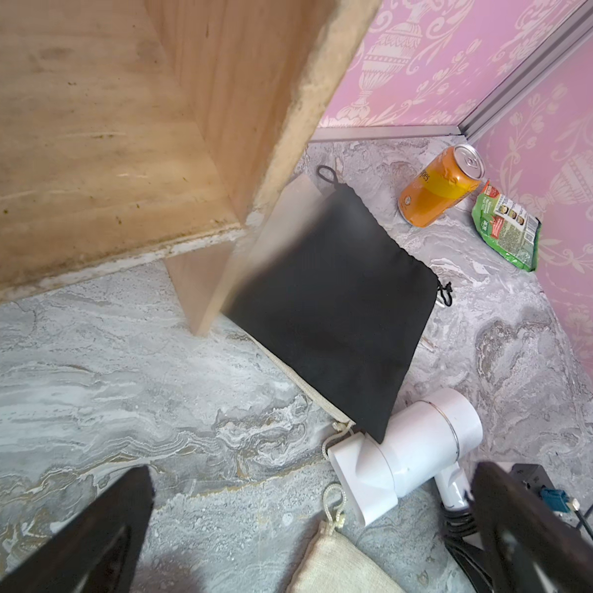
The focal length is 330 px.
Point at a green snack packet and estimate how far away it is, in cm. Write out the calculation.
Position in the image: (507, 227)
Edges: (474, 206), (537, 248)
Apparent span = √((537 − 474)² + (248 − 206)²) = 76 px
Real span ≈ 13.6 cm
Distance = focal length × real span / apparent span = 330 × 13.6 / 76 = 59.1 cm
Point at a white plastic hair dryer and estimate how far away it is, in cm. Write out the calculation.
Position in the image: (434, 431)
Edges: (348, 503), (482, 433)
Apparent span = √((482 − 348)² + (503 − 433)²) = 151 px
Real span ≈ 16.9 cm
Distance = focal length × real span / apparent span = 330 × 16.9 / 151 = 36.9 cm
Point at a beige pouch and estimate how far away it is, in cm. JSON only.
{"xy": [335, 567], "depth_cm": 30.6}
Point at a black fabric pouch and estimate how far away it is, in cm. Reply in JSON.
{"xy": [335, 307], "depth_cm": 39.3}
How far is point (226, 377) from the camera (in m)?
0.34
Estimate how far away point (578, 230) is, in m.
0.61
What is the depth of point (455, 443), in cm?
35.8
